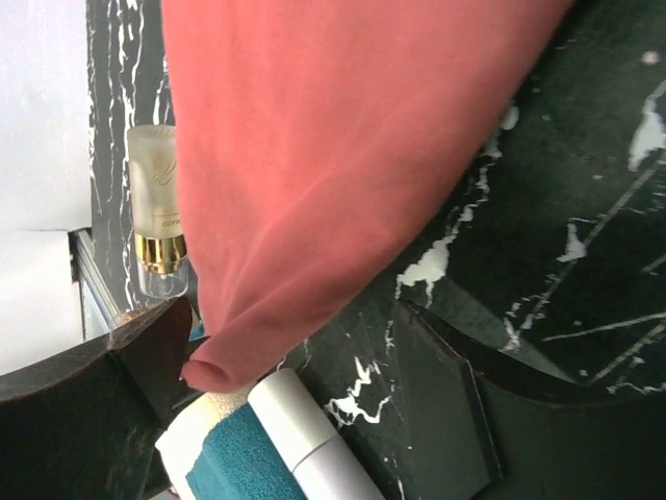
From the middle of the image, which direction, right or left, should a sideways sweep go so that it meets the perfume bottle at (159,239) on its way to the border?
Answer: Left
If I pad the canvas so the perfume bottle at (159,239) ends up centred, which side needs no padding, left or right?
Answer: Right
